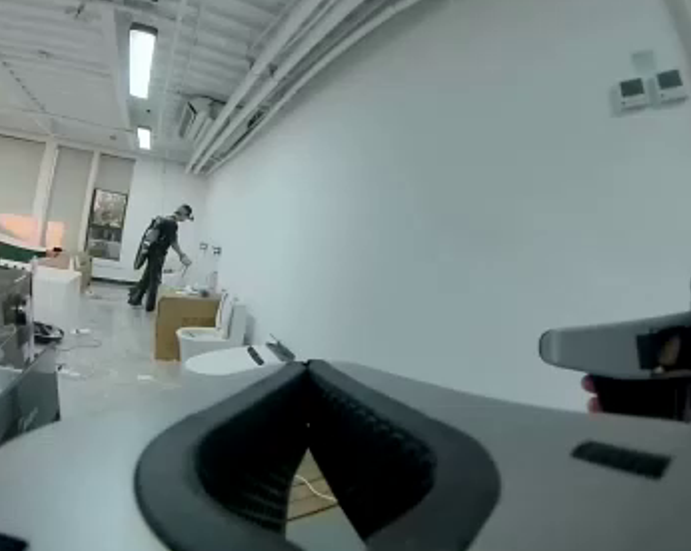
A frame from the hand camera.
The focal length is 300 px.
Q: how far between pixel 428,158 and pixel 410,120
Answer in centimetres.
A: 24.1 cm
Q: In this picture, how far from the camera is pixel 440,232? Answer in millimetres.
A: 1152 mm
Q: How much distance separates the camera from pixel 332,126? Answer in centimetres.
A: 182.5 cm
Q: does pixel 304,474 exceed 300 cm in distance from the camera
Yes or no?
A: No
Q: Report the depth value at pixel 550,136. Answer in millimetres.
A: 794 mm
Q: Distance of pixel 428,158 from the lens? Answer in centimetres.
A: 120.0 cm
